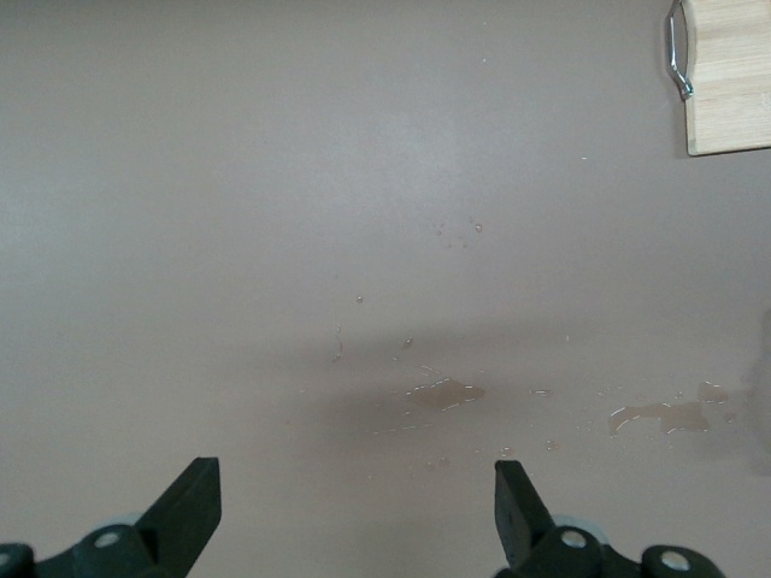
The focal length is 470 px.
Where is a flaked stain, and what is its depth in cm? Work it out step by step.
Location: (446, 394)
Edges: (416, 403), (475, 385)
Size in pixels = √((475 - 416)² + (403 - 385)²) = 62 px
Actual size ≈ 7.2 cm
Depth = focal length · actual size / size in pixels = 470 · 7.2 / 62 = 54.6 cm
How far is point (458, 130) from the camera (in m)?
0.512
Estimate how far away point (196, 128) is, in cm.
52.4
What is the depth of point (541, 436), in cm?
55.1
